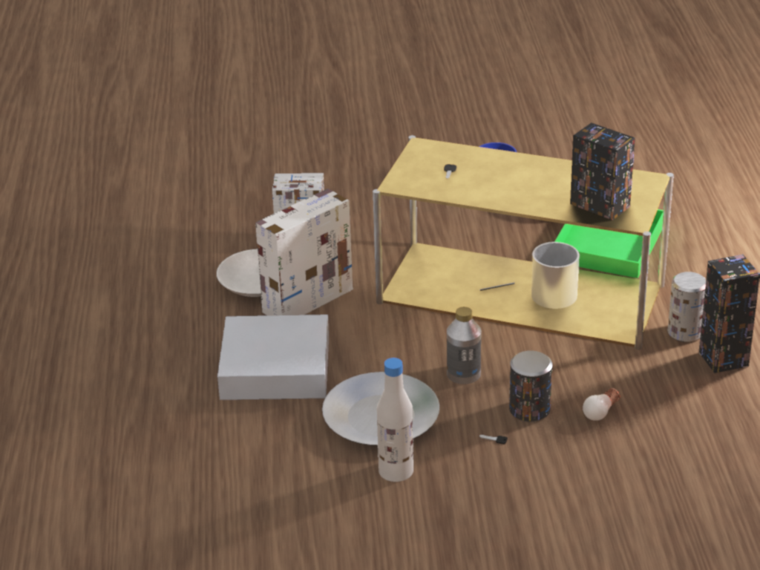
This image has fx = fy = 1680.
[request] Determine whether the box at (305,254) is positioned at a distance of less than 7 feet from the camera.
[reply] no
[request] What's the range from the camera to the bottle at (395,426) in feet? A rough figure will do. Digits only.
[reply] 9
[request] Does the spot at (513,279) or the spot at (585,464) sit farther from the camera?
[reply] spot at (513,279)
[request] From the bottle at (395,426), how far is the box at (305,254) in feet? A rough figure will do. Digits only.
[reply] 2
[request] the camera and the can at (686,306) less than 30 feet apart?
[reply] yes
[request] Using depth, how far is the spot at (252,182) from the mug at (554,274) in feet? A rough figure will do. Digits only.
[reply] 3
[request] Estimate depth: the mug at (554,274). (in feet) A rough figure will do. Digits only.
[reply] 11
